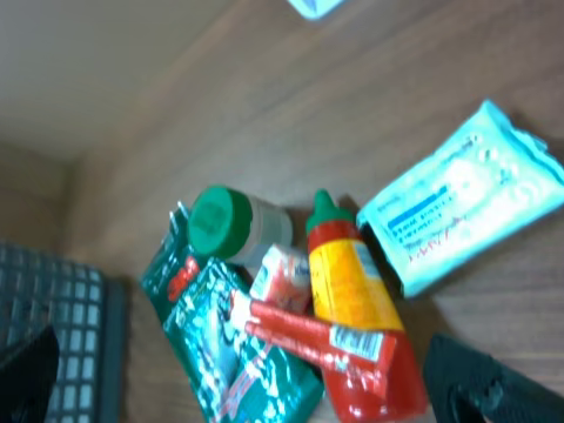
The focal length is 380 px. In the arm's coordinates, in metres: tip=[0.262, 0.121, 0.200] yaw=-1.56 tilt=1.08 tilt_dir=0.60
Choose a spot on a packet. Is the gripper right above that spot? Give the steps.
Packet: pixel (491, 182)
Going straight down, the gripper lands at: (495, 361)
Error right in the image: about 0.028 m
Error up in the image: about 0.102 m
Image right, in the arm's axes = (cos(yaw), sin(yaw)) = (cos(-1.56), sin(-1.56)) = (0.011, -1.000)
Image up, in the arm's axes = (-sin(yaw), cos(yaw)) = (1.000, 0.011)
Move = error right * image right + error up * image up = 0.028 * (0.011, -1.000) + 0.102 * (1.000, 0.011) = (0.102, -0.027) m
Goal = tip + move = (0.262, 0.121) + (0.102, -0.027) = (0.364, 0.094) m
Distance to move = sqrt(0.102^2 + (-0.027)^2) = 0.106 m
Lined up (within 0.02 m)? 0.106 >= 0.02, so no
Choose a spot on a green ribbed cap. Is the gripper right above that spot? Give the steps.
Green ribbed cap: pixel (327, 213)
Going straight down, the gripper lands at: (495, 361)
Error right in the image: about -0.086 m
Error up in the image: about 0.112 m
Image right, in the arm's axes = (cos(yaw), sin(yaw)) = (cos(-1.56), sin(-1.56)) = (0.011, -1.000)
Image up, in the arm's axes = (-sin(yaw), cos(yaw)) = (1.000, 0.011)
Move = error right * image right + error up * image up = -0.086 * (0.011, -1.000) + 0.112 * (1.000, 0.011) = (0.111, 0.087) m
Goal = tip + move = (0.262, 0.121) + (0.111, 0.087) = (0.373, 0.208) m
Distance to move = sqrt(0.111^2 + 0.087^2) = 0.141 m
Lined up (within 0.02 m)? 0.141 >= 0.02, so no
